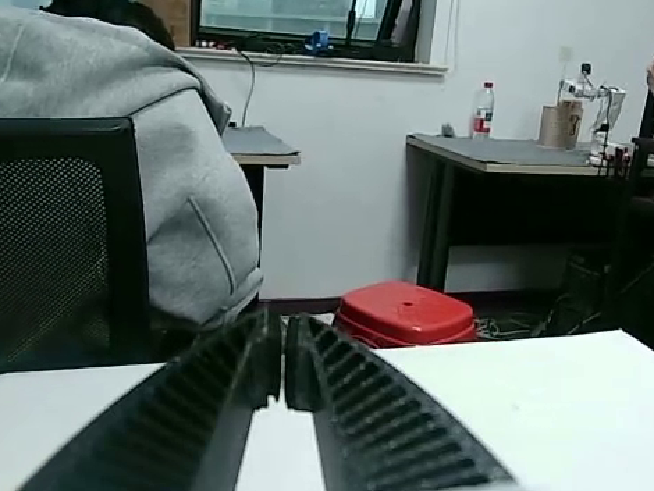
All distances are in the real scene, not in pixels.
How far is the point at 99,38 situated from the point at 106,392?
1.158 ft

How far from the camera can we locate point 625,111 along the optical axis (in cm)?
174.9

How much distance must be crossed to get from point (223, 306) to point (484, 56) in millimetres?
1228

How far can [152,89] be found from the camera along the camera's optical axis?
60.5cm

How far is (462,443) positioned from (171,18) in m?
1.500

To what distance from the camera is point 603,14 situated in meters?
1.650

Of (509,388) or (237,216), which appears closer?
(509,388)

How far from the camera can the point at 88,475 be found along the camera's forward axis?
0.084m

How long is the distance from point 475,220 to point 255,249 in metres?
1.002

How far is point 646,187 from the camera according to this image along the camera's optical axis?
4.441 feet

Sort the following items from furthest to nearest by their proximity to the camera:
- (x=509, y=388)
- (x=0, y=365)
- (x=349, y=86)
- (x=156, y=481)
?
(x=349, y=86) → (x=0, y=365) → (x=509, y=388) → (x=156, y=481)

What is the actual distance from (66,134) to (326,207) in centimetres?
115.8

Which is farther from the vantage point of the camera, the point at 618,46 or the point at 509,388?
the point at 618,46

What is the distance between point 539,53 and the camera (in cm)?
163.6

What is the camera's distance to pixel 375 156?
157.1 cm

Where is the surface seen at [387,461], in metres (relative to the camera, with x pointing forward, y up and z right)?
(0.089, -0.030, 0.008)

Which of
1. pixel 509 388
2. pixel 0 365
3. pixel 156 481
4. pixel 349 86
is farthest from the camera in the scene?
pixel 349 86

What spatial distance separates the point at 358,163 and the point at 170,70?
0.968 metres

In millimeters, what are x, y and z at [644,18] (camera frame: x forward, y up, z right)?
(1681, 597, 834)

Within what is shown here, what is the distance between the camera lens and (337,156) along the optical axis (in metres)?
1.548

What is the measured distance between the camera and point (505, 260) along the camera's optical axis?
5.286ft

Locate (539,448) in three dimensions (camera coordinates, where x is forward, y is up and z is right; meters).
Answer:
(0.381, -0.118, 0.123)

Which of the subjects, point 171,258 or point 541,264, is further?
point 541,264
